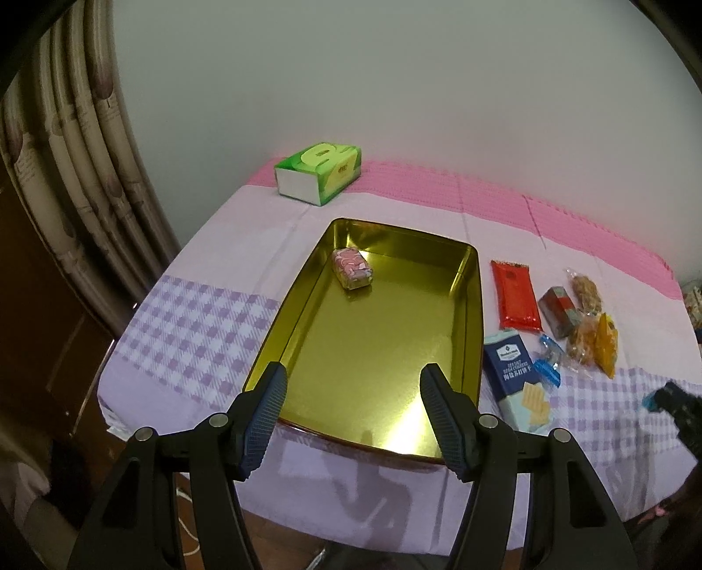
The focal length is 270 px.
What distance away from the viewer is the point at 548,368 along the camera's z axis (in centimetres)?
22.2

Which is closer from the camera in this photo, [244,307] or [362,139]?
[244,307]

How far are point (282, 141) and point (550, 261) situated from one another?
59.2cm

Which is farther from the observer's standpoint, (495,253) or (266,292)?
(495,253)

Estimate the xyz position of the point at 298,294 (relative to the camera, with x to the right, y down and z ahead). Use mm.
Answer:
(-52, -2, 258)

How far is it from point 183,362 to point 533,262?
19.17 inches

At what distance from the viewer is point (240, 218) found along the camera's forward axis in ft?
1.32

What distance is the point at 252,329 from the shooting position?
10.70 inches

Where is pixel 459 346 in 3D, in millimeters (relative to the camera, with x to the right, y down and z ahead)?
(110, 51, 260)

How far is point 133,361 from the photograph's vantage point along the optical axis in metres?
0.24

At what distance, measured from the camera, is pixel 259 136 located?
52.4 cm

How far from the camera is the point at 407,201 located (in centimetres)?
43.1

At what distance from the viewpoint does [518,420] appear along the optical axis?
193 millimetres

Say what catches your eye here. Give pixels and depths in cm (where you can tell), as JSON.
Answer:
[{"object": "gold tin", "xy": [373, 359], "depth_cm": 25.2}, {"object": "biscuit pack", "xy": [518, 376], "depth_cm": 22.0}, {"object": "pink band", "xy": [570, 215]}, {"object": "small blue wrapper", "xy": [546, 364], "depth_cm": 22.5}, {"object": "orange packet", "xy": [605, 344]}, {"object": "dark red packet", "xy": [560, 309], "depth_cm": 25.6}]

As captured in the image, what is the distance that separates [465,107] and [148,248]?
1032 mm

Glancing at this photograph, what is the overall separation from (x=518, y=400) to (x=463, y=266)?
0.560 ft

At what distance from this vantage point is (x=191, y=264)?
335 mm

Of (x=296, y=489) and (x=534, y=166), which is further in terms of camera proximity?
(x=534, y=166)
